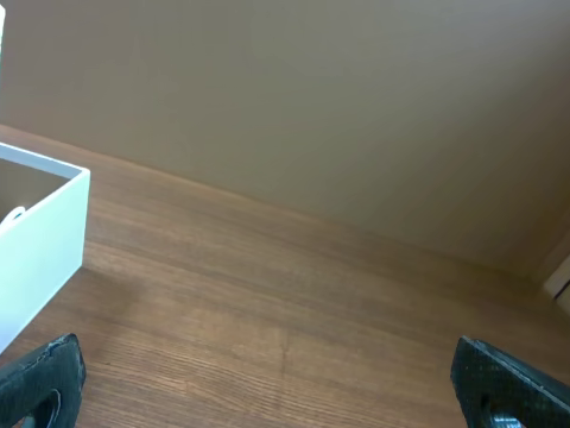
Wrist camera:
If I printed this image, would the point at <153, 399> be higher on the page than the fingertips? No
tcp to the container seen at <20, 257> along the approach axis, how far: Approx. 5.7 in
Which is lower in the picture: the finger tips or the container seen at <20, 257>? The finger tips
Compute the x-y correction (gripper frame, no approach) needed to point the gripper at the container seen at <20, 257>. Left: 6.7 in / down: 2.4 in
